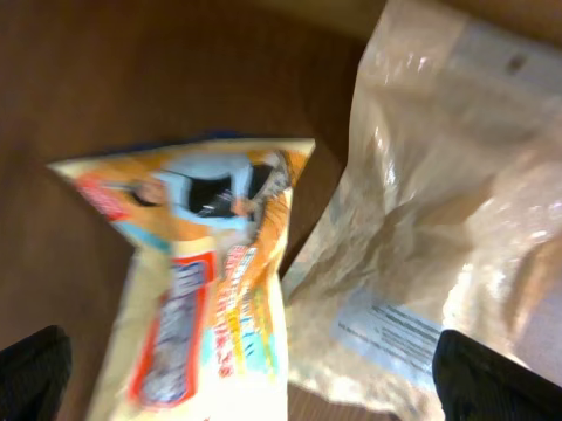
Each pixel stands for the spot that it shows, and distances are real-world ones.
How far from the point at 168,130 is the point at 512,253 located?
8.59 inches

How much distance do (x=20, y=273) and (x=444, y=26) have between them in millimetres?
311

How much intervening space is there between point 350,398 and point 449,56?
196 millimetres

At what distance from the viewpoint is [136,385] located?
18.9 centimetres

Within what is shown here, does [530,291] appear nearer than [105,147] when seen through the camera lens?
Yes

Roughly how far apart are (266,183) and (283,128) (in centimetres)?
6.5

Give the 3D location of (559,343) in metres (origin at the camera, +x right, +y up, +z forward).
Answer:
(0.153, -0.074, 0.222)

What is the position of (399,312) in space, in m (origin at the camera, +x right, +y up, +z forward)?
(0.062, -0.054, 0.204)

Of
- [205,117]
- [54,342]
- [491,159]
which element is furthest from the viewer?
[205,117]

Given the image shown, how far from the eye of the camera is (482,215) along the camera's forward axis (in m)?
0.20

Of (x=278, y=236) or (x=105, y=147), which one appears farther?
(x=105, y=147)

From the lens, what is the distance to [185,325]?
19.4cm

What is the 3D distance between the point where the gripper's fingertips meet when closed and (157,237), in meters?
0.12

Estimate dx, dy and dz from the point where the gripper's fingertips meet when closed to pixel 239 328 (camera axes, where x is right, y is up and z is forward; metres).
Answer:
(-0.015, -0.030, 0.112)

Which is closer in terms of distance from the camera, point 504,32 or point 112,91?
point 504,32

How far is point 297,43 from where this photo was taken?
0.846 feet

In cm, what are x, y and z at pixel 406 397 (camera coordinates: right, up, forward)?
(6.8, -10.2, 21.3)

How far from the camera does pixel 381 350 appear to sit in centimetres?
20.9

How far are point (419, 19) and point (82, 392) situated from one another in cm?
30.6

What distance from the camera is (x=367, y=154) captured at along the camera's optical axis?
0.22m

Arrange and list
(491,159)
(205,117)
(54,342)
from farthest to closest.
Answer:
(205,117)
(491,159)
(54,342)

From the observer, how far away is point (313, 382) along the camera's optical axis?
22.7 cm

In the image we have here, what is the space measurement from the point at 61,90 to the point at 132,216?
0.14 meters

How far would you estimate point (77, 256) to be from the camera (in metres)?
0.25

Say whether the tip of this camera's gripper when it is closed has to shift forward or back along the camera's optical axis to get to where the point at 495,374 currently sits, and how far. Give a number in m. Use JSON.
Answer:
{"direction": "back", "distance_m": 0.019}

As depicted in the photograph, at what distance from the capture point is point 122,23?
0.893ft

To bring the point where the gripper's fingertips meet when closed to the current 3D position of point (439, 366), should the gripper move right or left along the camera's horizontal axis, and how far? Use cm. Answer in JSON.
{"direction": "right", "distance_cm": 4.7}
